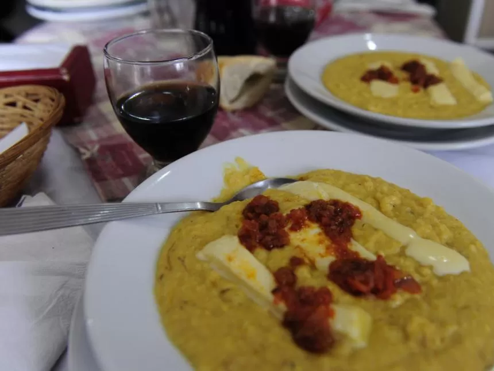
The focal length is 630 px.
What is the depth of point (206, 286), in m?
0.334
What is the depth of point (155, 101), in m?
0.417
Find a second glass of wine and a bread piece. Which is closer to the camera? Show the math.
Second glass of wine: pixel (163, 90), depth ≈ 42.1 cm
Bread piece: pixel (244, 80), depth ≈ 50.8 cm
Compare the depths: 42.1 < 50.8
Answer: second glass of wine
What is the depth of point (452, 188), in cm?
39.0
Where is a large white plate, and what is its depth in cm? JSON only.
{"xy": [476, 59], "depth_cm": 57.0}
